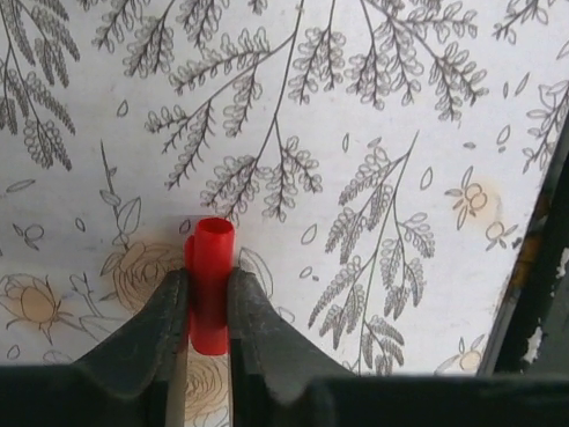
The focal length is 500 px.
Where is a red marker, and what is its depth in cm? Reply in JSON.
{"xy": [211, 241], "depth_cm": 13.4}
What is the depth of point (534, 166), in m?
0.143
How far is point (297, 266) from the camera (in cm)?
15.3
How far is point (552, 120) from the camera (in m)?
0.137
